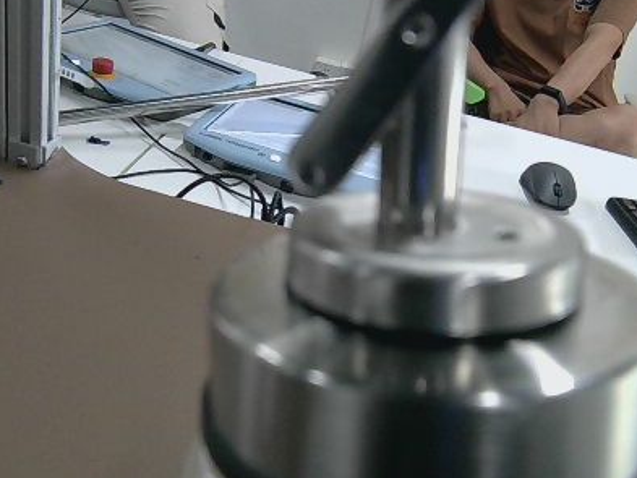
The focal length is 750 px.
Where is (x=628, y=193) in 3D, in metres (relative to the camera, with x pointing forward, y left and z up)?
(1.110, -0.460, 0.068)

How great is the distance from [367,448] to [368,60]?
9.2 centimetres

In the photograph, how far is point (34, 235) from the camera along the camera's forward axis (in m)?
0.559

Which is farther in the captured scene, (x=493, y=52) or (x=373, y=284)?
(x=493, y=52)

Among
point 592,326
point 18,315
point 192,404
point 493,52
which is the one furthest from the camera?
point 493,52

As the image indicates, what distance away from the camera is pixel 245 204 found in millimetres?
846

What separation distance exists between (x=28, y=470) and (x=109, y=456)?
41mm

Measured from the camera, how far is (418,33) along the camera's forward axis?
175 mm

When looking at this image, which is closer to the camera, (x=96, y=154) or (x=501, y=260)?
(x=501, y=260)

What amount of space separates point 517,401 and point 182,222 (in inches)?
18.47

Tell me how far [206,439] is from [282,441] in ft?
0.119

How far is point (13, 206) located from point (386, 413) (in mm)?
488

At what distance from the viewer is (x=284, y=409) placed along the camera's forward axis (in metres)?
0.182

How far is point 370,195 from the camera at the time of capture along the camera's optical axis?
0.233 meters

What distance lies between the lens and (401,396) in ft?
0.563

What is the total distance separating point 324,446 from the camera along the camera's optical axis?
178 mm

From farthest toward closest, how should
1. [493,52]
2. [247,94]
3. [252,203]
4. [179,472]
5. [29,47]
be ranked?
1. [493,52]
2. [247,94]
3. [252,203]
4. [29,47]
5. [179,472]

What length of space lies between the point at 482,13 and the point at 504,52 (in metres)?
0.115

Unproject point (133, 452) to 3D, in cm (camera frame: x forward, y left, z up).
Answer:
(40.9, 10.0, -11.6)

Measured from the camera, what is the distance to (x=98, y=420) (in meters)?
0.424

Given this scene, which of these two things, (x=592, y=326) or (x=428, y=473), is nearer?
(x=428, y=473)

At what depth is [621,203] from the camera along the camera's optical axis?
1.034 m

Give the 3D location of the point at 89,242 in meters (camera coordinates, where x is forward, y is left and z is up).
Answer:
(0.565, 0.172, -0.002)
